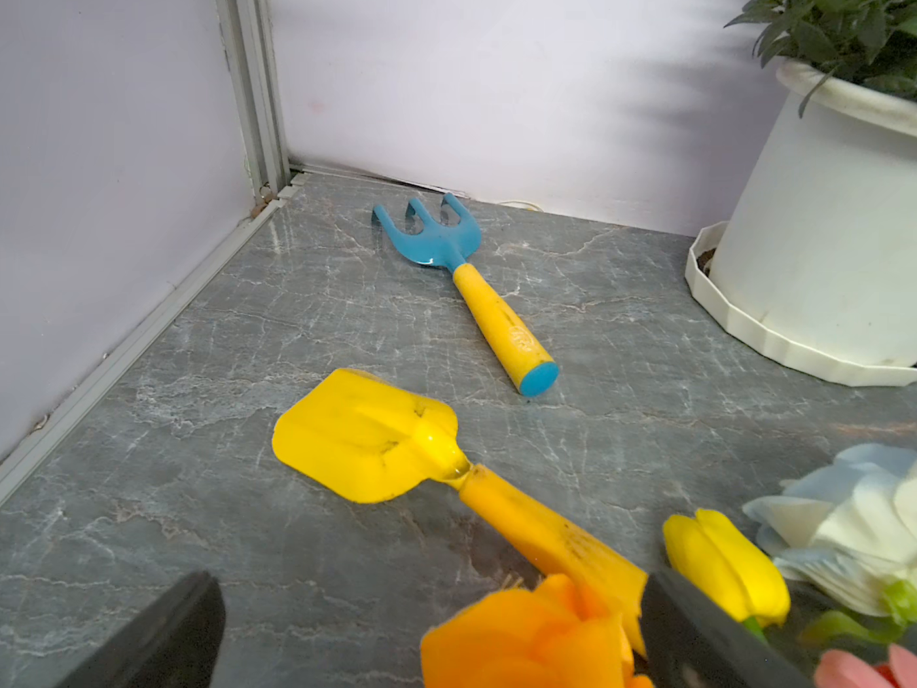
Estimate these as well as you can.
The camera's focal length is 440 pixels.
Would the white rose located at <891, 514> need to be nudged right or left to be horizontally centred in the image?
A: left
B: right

A

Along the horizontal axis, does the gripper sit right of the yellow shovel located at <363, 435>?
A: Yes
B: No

A

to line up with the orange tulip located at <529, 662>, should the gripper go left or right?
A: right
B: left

A

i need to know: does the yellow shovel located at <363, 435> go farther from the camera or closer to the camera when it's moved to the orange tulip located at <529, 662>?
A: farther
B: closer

B

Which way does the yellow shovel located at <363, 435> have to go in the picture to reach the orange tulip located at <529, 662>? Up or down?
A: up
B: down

B

